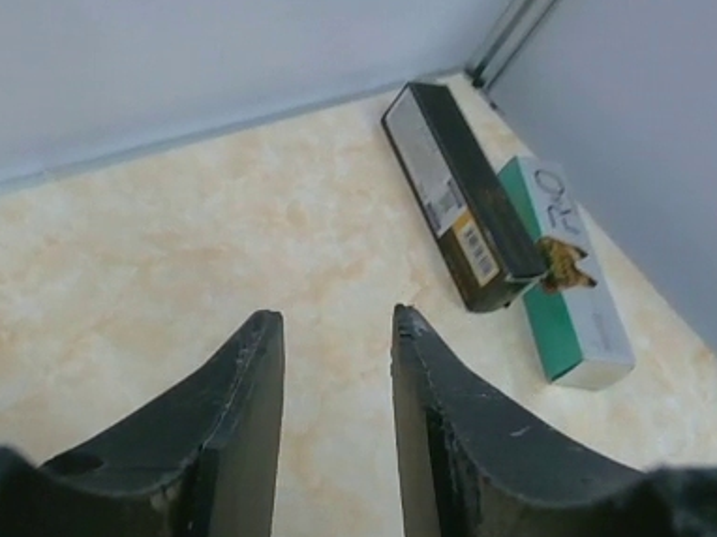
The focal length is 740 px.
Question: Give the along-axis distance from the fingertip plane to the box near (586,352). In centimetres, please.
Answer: 17.5 cm along the approach axis.

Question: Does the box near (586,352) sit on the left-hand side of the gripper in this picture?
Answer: No

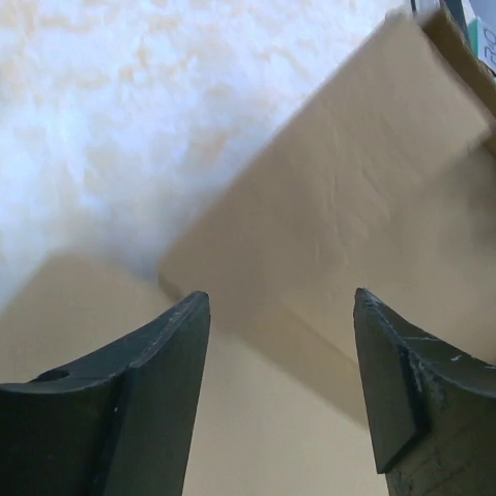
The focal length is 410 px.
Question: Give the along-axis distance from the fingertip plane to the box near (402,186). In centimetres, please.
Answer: 6.3 cm along the approach axis.

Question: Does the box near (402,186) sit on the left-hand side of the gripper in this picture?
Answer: No

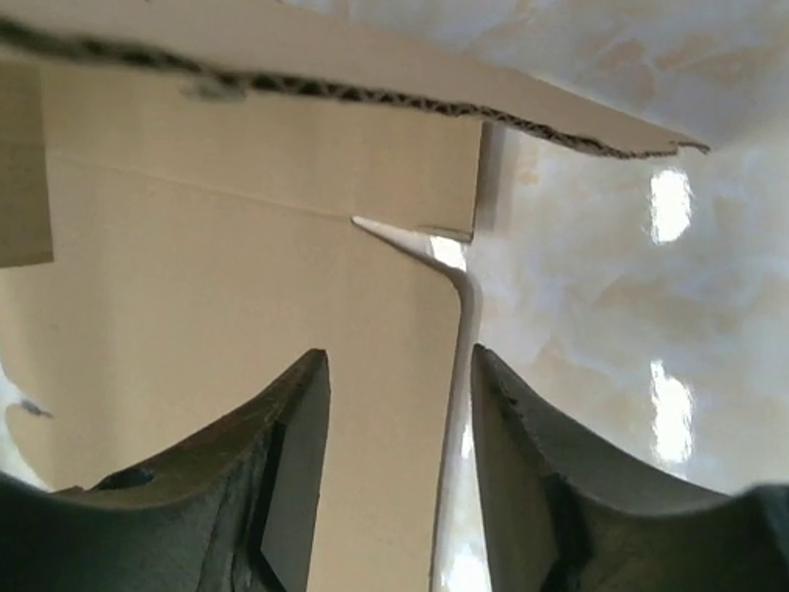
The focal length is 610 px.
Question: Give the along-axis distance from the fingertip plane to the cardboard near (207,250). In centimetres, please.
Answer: 11.9 cm along the approach axis.

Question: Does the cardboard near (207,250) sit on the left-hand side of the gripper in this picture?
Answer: Yes

